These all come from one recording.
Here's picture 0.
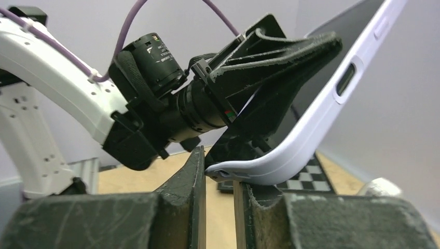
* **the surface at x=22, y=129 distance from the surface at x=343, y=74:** 431 mm
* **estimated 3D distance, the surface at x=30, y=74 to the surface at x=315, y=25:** 774 mm
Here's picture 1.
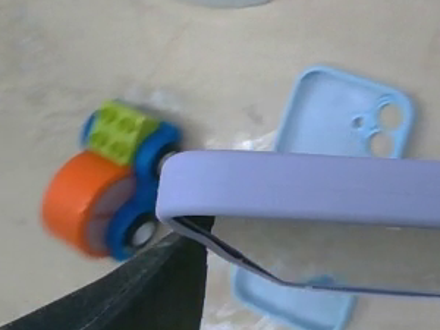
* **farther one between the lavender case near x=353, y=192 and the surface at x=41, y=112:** The surface at x=41, y=112
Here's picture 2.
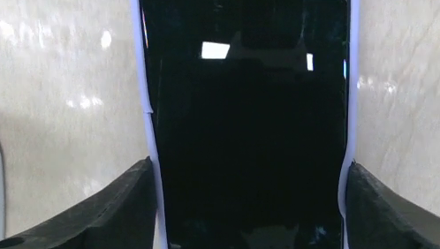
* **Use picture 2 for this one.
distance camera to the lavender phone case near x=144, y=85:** 136 mm
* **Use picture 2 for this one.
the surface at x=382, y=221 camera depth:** 92 mm
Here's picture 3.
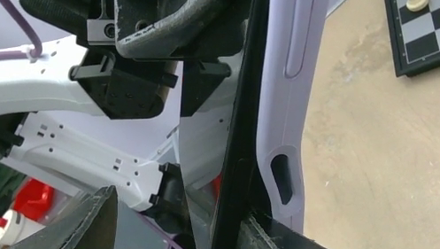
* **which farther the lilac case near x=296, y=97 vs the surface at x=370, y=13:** The surface at x=370, y=13
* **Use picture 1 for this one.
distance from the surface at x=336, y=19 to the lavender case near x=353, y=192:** 302 mm
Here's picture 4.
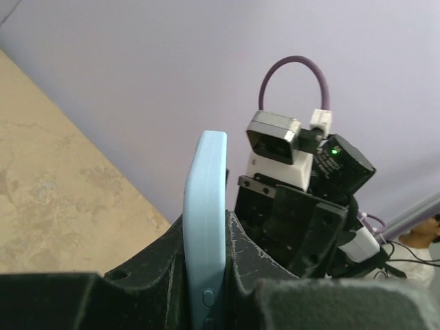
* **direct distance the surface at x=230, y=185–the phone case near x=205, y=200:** 710 mm
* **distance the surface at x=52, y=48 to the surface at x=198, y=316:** 851 mm
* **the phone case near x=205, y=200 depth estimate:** 92 mm
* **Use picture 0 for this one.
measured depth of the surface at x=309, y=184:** 613 mm
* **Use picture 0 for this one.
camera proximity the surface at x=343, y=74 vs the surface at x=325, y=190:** The surface at x=343, y=74
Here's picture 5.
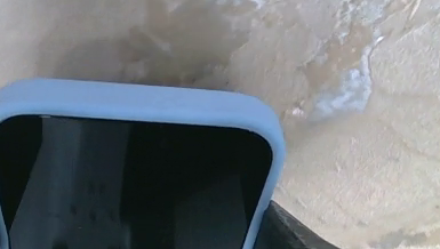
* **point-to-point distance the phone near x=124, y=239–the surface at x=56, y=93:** 49 mm
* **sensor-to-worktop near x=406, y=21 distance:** 140 mm
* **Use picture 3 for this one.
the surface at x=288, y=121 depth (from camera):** 83 mm
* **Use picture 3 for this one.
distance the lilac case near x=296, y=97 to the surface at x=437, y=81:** 499 mm
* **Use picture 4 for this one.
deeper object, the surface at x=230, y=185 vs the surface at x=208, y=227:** The surface at x=230, y=185
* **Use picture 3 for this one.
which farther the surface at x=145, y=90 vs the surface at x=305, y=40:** The surface at x=145, y=90
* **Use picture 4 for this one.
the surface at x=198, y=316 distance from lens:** 92 mm
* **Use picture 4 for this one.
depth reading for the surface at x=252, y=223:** 275 mm
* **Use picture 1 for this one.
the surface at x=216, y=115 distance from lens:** 418 mm
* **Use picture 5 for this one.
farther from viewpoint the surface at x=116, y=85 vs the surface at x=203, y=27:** The surface at x=203, y=27
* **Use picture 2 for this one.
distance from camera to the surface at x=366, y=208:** 108 mm
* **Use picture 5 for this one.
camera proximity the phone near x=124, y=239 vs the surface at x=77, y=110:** The surface at x=77, y=110
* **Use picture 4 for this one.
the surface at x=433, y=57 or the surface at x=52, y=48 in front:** The surface at x=433, y=57
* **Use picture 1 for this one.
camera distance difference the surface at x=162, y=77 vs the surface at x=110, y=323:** 343 mm
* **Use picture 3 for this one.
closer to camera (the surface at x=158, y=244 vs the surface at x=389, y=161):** The surface at x=389, y=161
